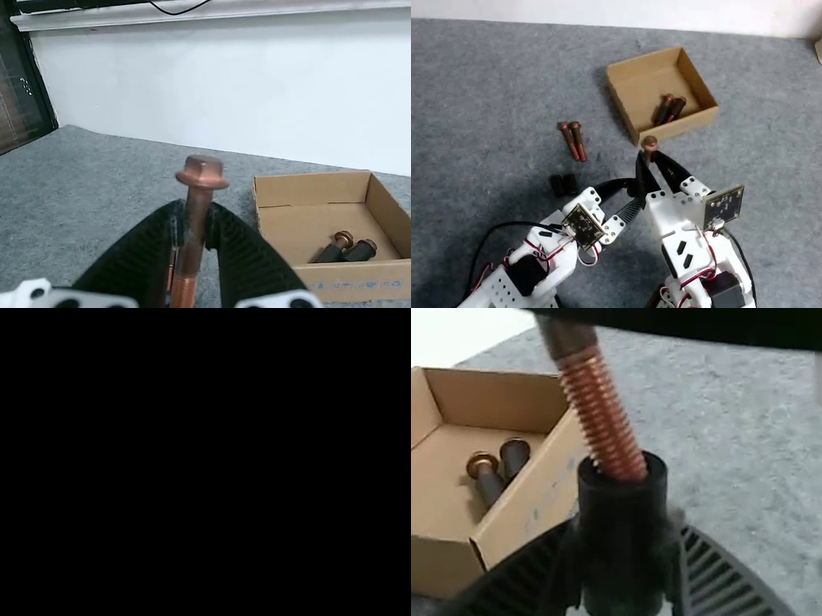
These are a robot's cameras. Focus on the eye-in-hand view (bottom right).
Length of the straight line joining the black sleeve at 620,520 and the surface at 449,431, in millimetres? 334 mm.
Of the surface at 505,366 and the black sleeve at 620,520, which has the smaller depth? The black sleeve at 620,520.
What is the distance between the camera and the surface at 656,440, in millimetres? 377 mm.
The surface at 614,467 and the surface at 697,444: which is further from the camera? The surface at 697,444.
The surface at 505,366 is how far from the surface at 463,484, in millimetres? 175 mm.
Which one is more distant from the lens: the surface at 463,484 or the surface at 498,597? The surface at 463,484.
